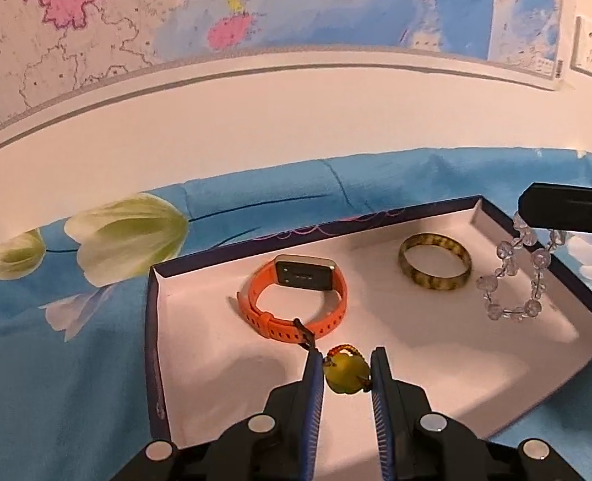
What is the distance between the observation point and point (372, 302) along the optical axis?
0.230 meters

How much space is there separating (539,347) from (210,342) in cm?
22.7

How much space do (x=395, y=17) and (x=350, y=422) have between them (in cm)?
33.4

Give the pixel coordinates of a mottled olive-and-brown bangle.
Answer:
(435, 262)

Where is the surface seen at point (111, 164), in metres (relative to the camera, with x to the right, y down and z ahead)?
(-0.173, -0.073, 0.277)

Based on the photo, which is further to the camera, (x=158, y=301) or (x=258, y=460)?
(x=158, y=301)

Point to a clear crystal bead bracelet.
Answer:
(511, 269)

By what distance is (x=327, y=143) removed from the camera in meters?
0.326

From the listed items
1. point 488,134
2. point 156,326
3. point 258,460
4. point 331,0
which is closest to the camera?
point 258,460

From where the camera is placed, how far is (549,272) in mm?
221

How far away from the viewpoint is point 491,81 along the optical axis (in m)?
0.321

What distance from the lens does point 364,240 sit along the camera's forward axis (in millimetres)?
275

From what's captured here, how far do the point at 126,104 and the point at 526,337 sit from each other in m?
0.368

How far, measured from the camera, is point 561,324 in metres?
0.196

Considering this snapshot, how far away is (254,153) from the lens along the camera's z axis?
312 millimetres

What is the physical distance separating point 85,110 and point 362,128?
266mm

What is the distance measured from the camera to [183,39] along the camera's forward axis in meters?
0.237

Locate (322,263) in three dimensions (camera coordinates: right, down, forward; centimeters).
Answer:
(1.8, 1.5, 23.0)

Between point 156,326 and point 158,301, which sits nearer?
point 156,326
